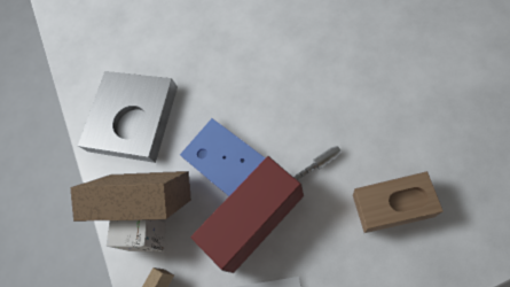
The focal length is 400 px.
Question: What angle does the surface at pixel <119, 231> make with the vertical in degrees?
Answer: 90°

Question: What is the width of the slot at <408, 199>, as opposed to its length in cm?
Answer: 2.1 centimeters

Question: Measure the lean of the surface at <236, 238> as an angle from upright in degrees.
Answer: 90°

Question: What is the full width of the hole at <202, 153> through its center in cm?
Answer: 1.3 centimeters

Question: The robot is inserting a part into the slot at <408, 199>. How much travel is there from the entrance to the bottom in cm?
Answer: 1.0 centimeters

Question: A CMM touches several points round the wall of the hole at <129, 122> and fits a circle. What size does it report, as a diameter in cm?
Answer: 4.5 centimeters

